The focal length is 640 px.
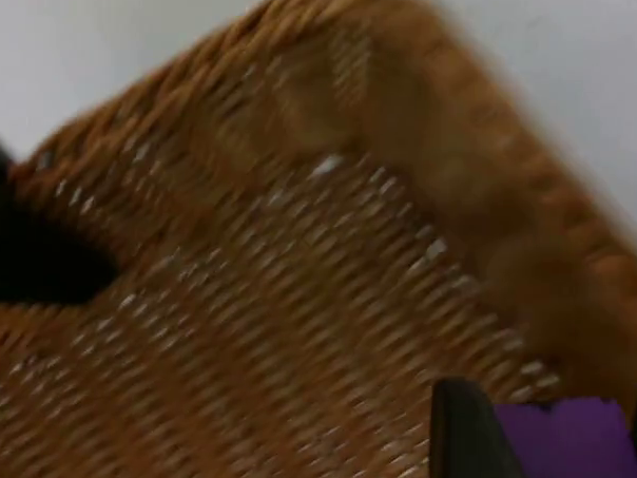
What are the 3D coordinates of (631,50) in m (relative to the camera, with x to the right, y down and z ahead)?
(0.168, -0.101, 0.352)

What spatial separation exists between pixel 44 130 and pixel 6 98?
3.1cm

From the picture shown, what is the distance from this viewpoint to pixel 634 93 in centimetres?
34.6

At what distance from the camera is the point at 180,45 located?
385 mm

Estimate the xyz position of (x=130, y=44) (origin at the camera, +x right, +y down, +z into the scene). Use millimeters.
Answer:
(-112, -115, 387)

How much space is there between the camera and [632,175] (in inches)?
13.58

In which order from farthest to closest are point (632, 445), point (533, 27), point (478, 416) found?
point (533, 27) > point (632, 445) > point (478, 416)

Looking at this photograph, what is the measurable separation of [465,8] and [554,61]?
5.9 centimetres

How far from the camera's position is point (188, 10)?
0.39 metres

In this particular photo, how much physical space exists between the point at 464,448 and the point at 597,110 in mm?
305

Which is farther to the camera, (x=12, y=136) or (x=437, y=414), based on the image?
(x=12, y=136)

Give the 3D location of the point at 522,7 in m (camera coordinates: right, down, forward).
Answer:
(0.116, -0.132, 0.374)

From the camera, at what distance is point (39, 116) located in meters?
0.38

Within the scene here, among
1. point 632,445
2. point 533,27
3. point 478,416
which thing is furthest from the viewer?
point 533,27

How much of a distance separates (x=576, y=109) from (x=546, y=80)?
0.02 m

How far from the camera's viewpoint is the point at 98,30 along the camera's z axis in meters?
0.39

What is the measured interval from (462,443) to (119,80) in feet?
1.14

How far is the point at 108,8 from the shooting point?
0.39m

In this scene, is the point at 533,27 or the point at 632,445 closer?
the point at 632,445

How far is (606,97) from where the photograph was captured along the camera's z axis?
34.8 cm

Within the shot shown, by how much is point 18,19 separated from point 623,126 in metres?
0.35

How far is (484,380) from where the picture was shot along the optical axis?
1.035ft
